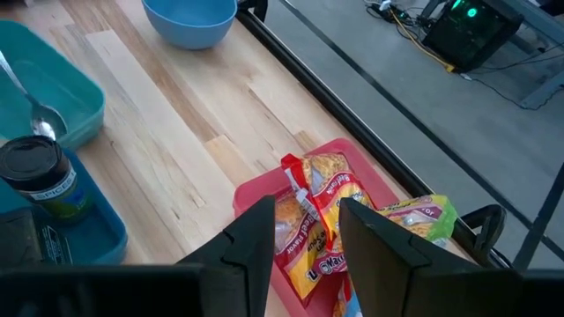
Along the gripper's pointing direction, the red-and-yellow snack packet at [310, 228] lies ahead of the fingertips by 18 centimeters.
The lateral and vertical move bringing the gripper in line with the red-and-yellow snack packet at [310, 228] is 2 centimeters right and 13 centimeters down.
